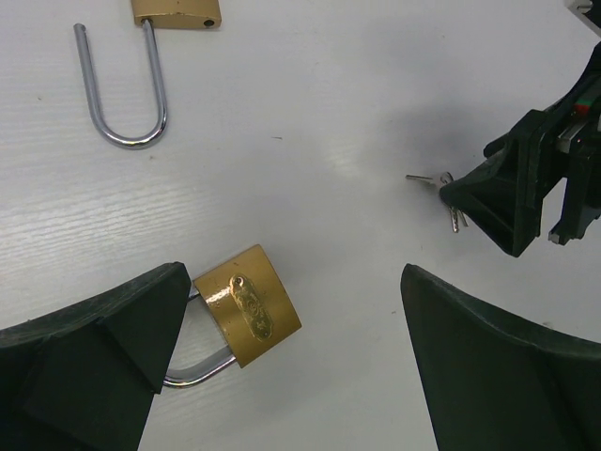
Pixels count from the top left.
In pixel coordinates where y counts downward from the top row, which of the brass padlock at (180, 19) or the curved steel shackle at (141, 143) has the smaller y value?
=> the brass padlock
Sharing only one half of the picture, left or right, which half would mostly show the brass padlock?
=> left
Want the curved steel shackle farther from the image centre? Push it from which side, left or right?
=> right
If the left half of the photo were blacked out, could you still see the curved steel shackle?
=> no
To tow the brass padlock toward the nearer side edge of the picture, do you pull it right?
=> no
